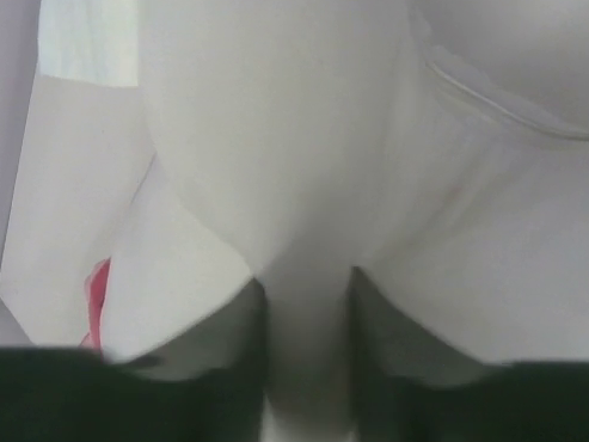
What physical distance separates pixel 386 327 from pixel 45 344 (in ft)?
3.345

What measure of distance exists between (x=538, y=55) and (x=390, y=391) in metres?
0.301

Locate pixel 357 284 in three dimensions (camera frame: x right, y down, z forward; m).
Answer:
(0.017, 0.017, 0.125)

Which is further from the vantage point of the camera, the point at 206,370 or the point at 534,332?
the point at 534,332

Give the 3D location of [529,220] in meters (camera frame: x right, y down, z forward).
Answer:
(0.155, 0.000, 0.298)

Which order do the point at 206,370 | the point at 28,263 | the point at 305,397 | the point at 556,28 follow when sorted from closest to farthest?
the point at 206,370 < the point at 305,397 < the point at 556,28 < the point at 28,263

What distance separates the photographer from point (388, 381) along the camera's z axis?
6.4cm

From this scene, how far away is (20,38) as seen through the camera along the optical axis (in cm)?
62.6

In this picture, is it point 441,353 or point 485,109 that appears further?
point 485,109

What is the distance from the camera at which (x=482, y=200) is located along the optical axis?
0.988 ft

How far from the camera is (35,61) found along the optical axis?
0.665m

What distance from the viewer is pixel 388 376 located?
6.6 cm

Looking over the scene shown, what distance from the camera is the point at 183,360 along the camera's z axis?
0.074 metres

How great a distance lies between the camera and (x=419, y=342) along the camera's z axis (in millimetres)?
87

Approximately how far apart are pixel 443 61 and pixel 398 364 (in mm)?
287

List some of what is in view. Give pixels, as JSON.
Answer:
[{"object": "small white label", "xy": [90, 18]}]

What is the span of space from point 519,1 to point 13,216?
87.9cm

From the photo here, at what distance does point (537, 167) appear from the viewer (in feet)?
0.973
